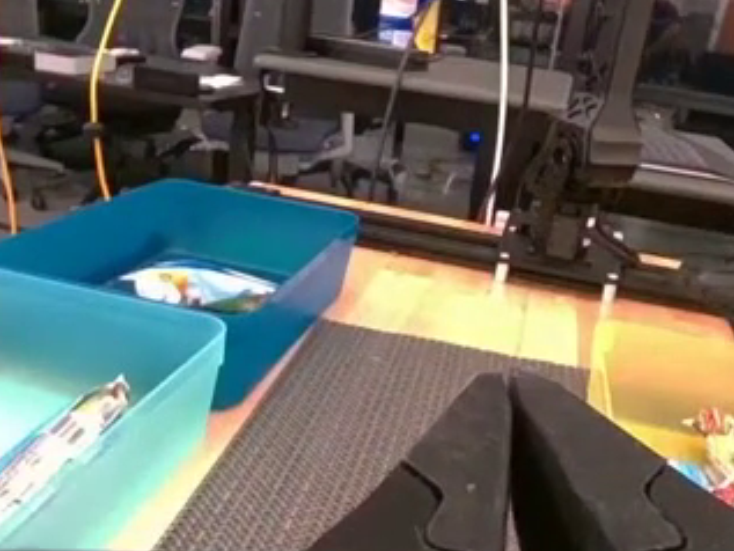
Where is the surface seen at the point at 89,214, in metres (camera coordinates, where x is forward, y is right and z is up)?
(0.577, -0.207, 0.046)

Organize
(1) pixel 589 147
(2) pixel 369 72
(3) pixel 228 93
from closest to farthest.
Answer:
(1) pixel 589 147
(2) pixel 369 72
(3) pixel 228 93

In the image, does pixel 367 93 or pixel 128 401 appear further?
pixel 367 93

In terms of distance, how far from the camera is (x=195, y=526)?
1.157 feet

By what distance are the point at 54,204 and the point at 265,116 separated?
8.741 feet

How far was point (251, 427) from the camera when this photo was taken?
1.436 ft

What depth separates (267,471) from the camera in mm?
398

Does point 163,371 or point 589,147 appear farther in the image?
point 589,147

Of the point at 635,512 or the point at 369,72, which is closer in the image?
the point at 635,512

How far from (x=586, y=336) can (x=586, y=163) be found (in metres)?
0.169

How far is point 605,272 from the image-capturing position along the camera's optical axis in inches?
28.86

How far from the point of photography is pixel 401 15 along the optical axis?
54.52 inches

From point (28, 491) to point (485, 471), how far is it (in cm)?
31.2

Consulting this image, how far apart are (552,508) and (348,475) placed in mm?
339

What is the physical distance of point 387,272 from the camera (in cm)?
72.2

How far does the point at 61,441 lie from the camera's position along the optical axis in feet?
1.188

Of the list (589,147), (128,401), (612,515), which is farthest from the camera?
(589,147)

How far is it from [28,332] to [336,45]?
33.80 inches

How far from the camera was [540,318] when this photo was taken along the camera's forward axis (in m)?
0.649

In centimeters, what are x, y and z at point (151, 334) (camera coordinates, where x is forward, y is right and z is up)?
(42.7, -11.9, -3.3)

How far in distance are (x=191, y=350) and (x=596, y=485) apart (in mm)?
374

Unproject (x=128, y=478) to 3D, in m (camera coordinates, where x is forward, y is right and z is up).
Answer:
(0.334, -0.103, -0.088)

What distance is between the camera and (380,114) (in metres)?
1.082
